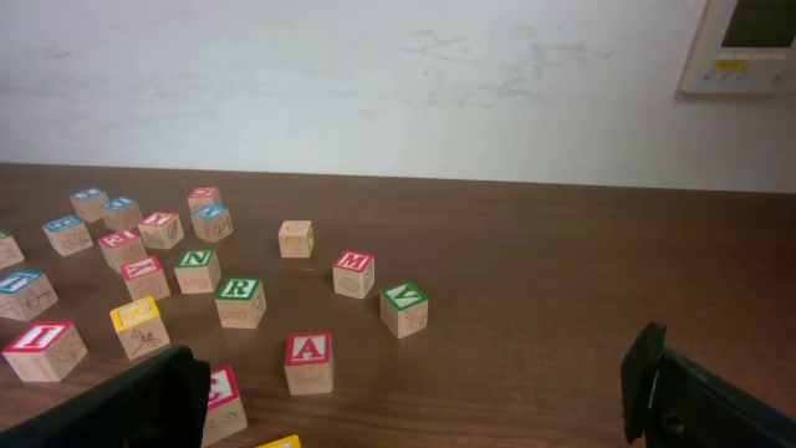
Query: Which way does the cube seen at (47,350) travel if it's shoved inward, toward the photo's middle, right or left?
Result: Right.
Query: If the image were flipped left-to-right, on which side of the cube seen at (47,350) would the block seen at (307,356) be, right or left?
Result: Left.
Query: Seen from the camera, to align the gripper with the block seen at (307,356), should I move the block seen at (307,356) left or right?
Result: Right.
